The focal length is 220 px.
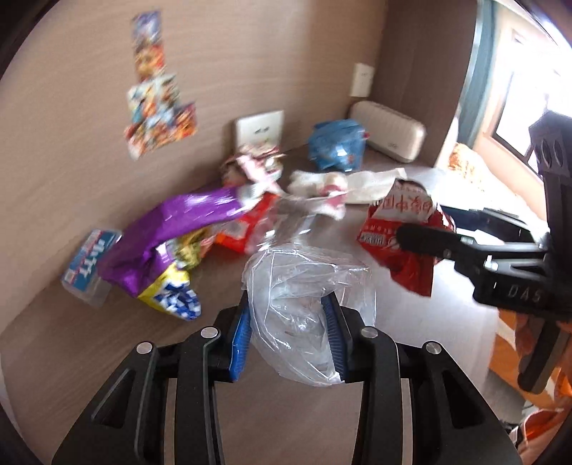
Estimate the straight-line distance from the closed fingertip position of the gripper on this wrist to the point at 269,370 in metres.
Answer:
0.069

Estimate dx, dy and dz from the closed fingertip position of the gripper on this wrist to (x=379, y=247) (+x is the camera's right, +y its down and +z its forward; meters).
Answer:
(0.063, -0.029, 0.008)

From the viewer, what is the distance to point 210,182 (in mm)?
294

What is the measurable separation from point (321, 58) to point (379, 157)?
0.236 m

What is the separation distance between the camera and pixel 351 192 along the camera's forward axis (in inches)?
11.15

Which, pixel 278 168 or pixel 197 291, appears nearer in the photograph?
pixel 197 291

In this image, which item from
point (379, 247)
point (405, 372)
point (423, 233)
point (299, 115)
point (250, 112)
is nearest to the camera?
point (405, 372)

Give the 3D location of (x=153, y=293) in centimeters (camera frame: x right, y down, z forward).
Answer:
(-9.1, 3.7, 12.8)

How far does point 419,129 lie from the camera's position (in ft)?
1.184

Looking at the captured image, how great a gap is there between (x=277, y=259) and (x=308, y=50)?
335mm

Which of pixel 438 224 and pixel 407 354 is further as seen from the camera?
pixel 438 224

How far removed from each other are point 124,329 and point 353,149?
0.368 meters

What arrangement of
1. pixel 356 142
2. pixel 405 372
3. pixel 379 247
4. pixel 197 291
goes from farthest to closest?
1. pixel 356 142
2. pixel 197 291
3. pixel 379 247
4. pixel 405 372

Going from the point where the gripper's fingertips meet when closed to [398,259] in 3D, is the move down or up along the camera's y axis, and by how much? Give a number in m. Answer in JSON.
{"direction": "up", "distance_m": 0.022}

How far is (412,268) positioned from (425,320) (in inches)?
4.18

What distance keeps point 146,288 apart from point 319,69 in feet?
1.296

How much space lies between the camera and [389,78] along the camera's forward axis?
1.277ft

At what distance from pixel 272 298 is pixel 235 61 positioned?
0.265 meters

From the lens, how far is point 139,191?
0.215 m

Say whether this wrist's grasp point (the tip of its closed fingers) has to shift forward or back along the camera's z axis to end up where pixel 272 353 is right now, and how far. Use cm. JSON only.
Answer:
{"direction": "back", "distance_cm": 3.5}

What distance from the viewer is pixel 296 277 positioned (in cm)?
11.9

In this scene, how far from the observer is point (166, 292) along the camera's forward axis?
132 mm

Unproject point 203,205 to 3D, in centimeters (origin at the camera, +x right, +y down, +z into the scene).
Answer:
(-5.7, -2.3, 14.3)

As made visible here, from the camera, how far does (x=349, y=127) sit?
289 millimetres

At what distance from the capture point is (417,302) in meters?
0.196

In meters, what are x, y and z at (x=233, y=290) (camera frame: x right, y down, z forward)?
(-0.047, 0.046, 0.191)
